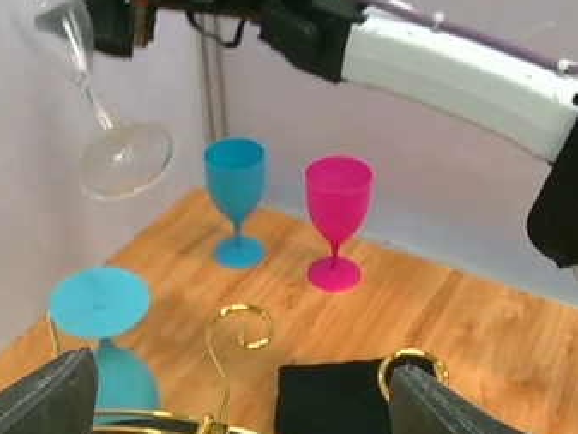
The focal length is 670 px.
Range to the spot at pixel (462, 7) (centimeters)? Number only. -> 83.5
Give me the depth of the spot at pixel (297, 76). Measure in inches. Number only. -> 39.3
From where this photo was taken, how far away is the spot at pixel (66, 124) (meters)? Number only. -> 0.834
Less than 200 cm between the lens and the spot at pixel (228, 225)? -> yes
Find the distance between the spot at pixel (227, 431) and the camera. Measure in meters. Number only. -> 0.386
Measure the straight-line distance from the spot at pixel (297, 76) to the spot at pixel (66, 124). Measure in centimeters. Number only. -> 34.3
